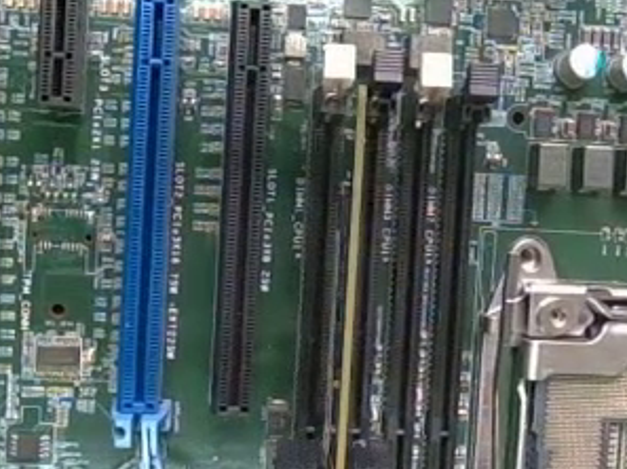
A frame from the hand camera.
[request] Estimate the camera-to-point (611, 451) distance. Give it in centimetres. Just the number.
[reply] 19.9
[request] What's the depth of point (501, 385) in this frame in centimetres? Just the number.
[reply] 19.5
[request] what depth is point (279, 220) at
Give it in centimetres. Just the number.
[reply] 18.9
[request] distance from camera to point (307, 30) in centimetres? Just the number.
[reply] 18.7
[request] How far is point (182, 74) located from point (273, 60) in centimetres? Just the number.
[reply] 2.1
